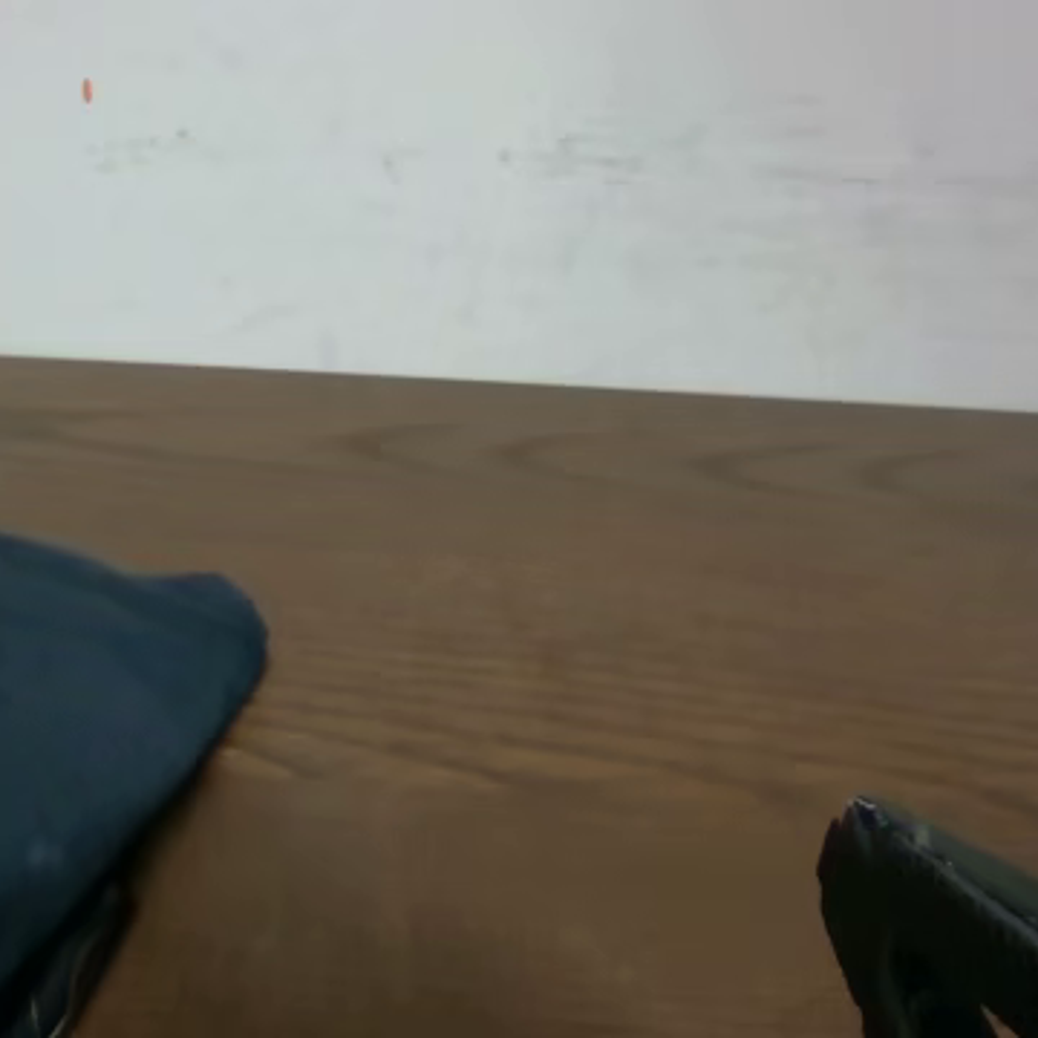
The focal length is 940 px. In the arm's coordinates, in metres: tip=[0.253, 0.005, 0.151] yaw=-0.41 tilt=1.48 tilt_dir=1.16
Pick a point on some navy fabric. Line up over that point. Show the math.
Navy fabric: at (44, 745)
Spot straight below the gripper: below the picture
Error right in the picture ≈ -0.085 m
Error up in the picture ≈ 0.118 m
Picture right, in the arm's axes = (cos(yaw), sin(yaw)) = (cos(-0.41), sin(-0.41)) = (0.917, -0.399)
Picture up, in the arm's axes = (-sin(yaw), cos(yaw)) = (0.399, 0.917)
Move = error right · picture right + error up · picture up = -0.085 · (0.917, -0.399) + 0.118 · (0.399, 0.917) = (-0.031, 0.142) m
New position = tip + move = (0.253, 0.005) + (-0.031, 0.142) = (0.222, 0.147) m
Length of the move = √((-0.031)² + 0.142²) = 0.145 m
Lined up before the move (within 0.02 m)? 0.145 ≥ 0.02, so no
